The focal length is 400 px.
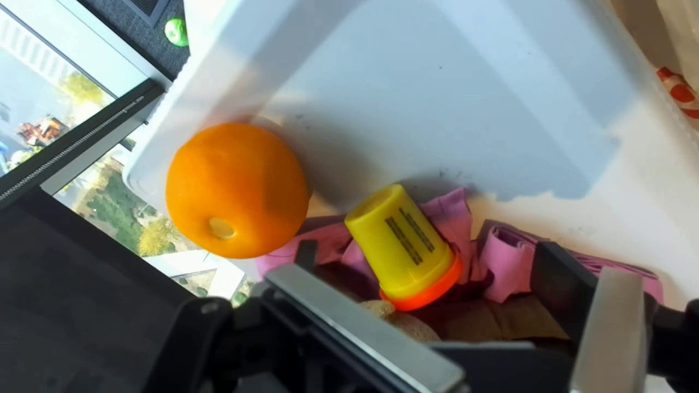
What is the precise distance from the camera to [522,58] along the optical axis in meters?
0.168

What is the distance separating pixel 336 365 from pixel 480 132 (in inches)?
5.67

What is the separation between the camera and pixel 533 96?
0.178 m

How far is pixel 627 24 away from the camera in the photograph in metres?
0.249

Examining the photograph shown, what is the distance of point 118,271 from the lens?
925 mm

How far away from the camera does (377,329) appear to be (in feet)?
0.290

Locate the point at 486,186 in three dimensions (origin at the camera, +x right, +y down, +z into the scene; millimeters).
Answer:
(73, -6, 217)

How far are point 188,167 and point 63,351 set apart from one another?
0.853 metres

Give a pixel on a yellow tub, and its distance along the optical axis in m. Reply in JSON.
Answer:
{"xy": [401, 243], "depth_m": 0.204}

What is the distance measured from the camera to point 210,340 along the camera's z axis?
9.0 cm

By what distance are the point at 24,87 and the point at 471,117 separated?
1.687 m

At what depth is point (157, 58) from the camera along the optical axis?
1245 mm

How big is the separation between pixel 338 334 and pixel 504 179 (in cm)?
15.5

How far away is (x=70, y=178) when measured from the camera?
3.431 feet

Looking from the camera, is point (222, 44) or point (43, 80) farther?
point (43, 80)

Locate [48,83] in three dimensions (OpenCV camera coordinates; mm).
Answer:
(-1015, -388, 1344)

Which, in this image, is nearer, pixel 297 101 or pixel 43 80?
pixel 297 101
